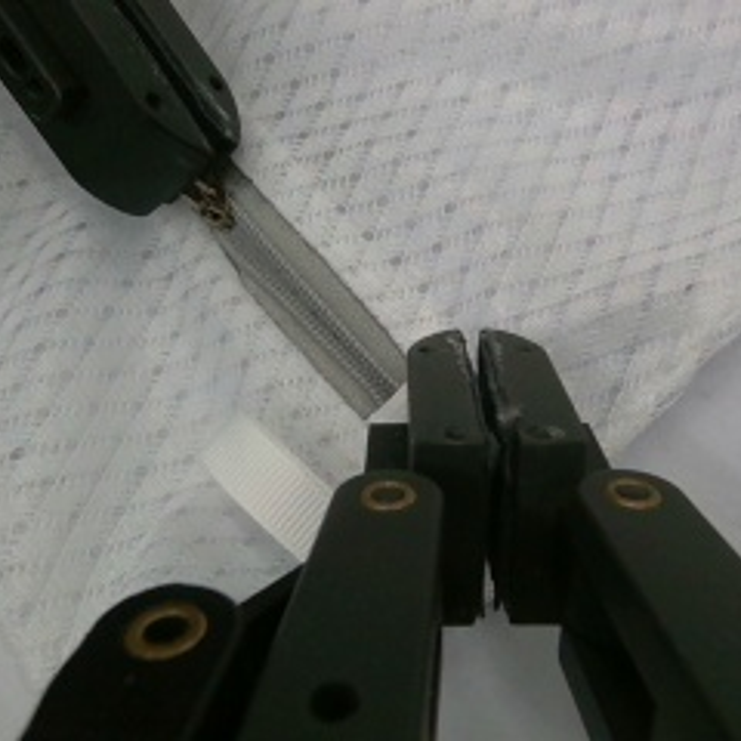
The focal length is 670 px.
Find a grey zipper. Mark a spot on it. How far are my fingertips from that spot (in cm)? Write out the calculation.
Where the fingertips would meet: pixel (483, 421), depth: about 11.2 cm
Grey zipper: pixel (304, 294), depth: about 12.9 cm
Ahead = object depth - fingertip depth = 12.9 - 11.2 = 1.7 cm
Right of the fingertips: about -3.3 cm
Down from the fingertips: about -2.3 cm
Distance = sqrt(ahead^2 + right^2 + down^2) = sqrt(1.7^2 + (-3.3)^2 + (-2.3)^2) = 4.4 cm
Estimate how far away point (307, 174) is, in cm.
14.1
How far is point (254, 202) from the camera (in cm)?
14.0
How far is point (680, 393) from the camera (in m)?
0.112
